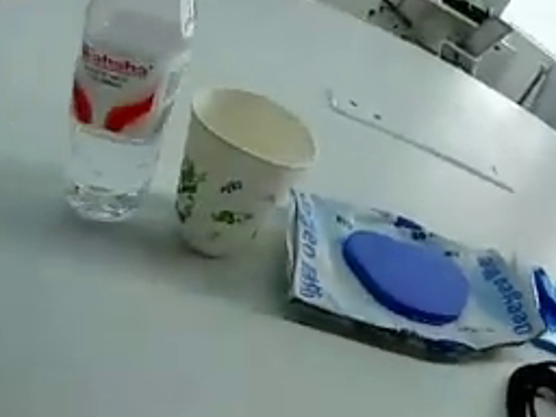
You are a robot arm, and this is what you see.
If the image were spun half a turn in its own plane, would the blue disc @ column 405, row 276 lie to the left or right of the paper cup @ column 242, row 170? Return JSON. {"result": "left"}
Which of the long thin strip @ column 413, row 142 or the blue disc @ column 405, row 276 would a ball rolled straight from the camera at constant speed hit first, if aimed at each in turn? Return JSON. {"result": "the blue disc"}
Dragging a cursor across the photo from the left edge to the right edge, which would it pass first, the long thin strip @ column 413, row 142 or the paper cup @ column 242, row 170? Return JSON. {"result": "the paper cup"}
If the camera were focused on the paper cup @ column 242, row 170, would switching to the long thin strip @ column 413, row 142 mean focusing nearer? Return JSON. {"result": "no"}
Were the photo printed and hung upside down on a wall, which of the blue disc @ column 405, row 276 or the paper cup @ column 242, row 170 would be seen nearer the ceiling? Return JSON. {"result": "the blue disc"}
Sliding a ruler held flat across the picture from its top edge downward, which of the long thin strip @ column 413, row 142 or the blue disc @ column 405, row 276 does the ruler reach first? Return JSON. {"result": "the long thin strip"}
